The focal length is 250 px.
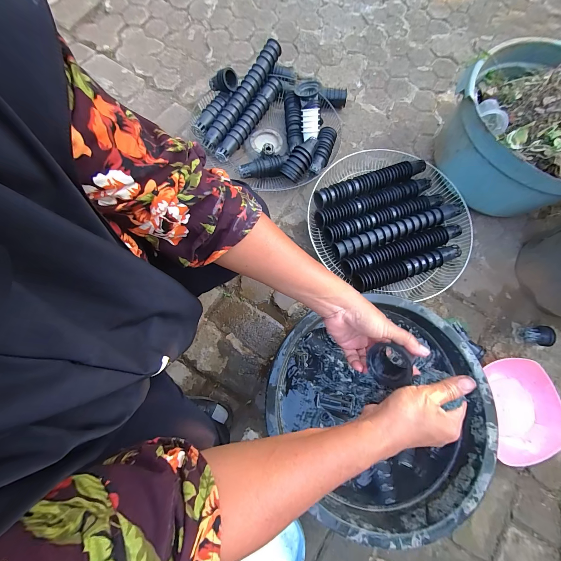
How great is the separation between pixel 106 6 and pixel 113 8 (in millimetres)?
26

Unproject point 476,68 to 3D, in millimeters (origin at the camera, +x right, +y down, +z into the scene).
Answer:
(450, -487, 579)

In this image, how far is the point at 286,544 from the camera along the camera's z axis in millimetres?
520

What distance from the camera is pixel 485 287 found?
719mm

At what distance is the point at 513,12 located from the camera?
0.94m

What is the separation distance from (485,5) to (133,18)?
130.8 centimetres

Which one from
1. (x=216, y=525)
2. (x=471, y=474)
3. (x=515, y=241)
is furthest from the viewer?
(x=515, y=241)

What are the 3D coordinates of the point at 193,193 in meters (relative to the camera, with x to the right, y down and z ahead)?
(-0.083, -0.082, 0.239)

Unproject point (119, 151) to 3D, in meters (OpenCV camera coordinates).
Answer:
(-0.122, -0.098, 0.191)

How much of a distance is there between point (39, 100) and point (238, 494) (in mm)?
300

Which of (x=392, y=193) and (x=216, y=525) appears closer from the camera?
(x=216, y=525)

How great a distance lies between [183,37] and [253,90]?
42.2 centimetres

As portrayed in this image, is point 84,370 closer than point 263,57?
Yes

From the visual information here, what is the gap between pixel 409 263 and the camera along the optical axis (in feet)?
2.12

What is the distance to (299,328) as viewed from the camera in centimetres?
50.4

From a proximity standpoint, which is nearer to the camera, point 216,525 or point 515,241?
point 216,525

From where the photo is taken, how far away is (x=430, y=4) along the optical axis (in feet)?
3.06

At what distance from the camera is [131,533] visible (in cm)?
16.4

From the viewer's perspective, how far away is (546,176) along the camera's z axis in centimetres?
55.2

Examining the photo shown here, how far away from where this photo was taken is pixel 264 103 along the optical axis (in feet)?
2.55

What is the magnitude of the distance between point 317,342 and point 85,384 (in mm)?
412

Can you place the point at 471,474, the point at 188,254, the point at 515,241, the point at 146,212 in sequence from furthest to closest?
the point at 515,241 > the point at 471,474 > the point at 188,254 > the point at 146,212

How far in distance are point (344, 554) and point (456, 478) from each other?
329 mm
